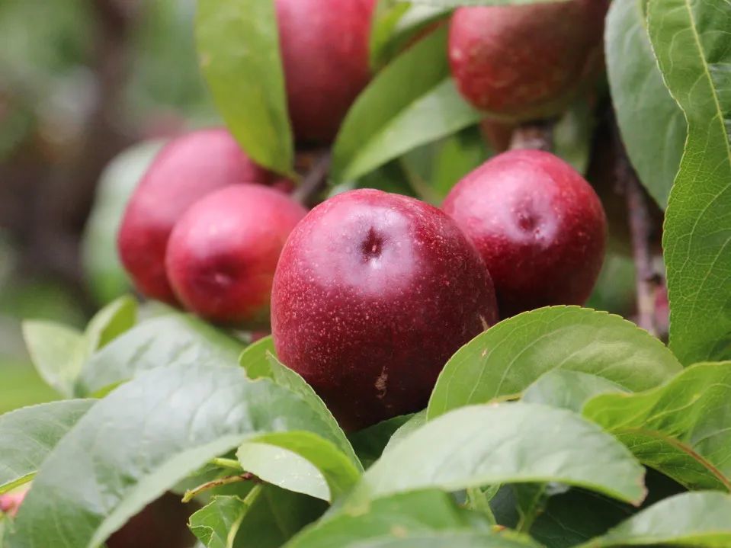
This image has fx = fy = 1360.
Operator: Find the depth of the green leaf seen at (507, 451). I need it in millimeters. Use a full sentence.
Robot: The camera sees the green leaf seen at (507, 451) at a depth of 309 mm.
Operator: For this image, is the camera closer to the green foliage seen at (547, 352) or not, when compared with the brown twig seen at (640, 245)? Reply YES or NO.
Robot: YES
Operator: the spot at pixel (26, 445) further than 230 mm from cam
Reply YES or NO.
Robot: YES
